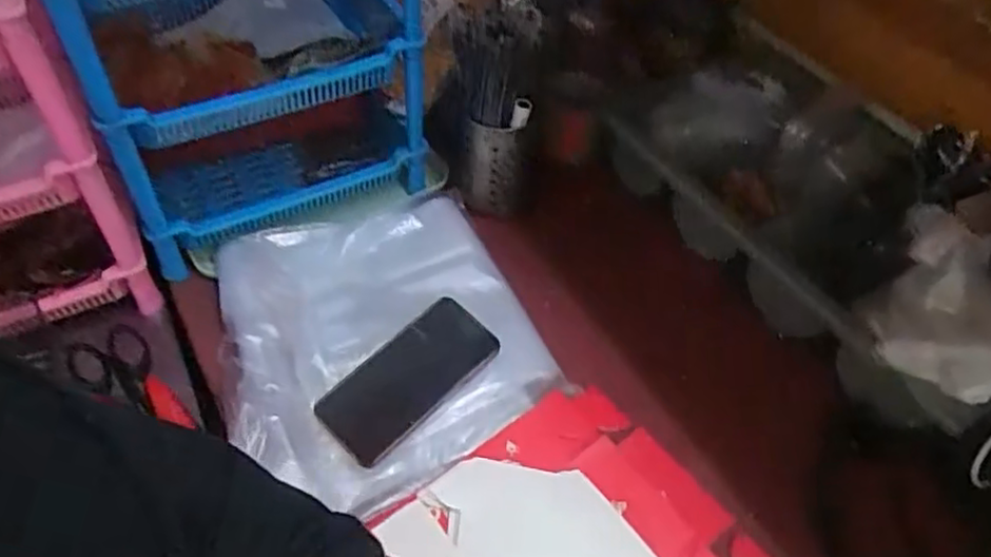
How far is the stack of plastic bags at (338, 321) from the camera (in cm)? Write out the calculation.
Edge pixels: (229, 438), (502, 274)
Real size: about 30.8 cm
Size in pixels = sqrt((502 - 229)^2 + (438 - 274)^2) = 318 px
Focal length: about 720 px
Distance from the camera = focal length * real size / size in pixels = 720 * 30.8 / 318 = 69.7 cm
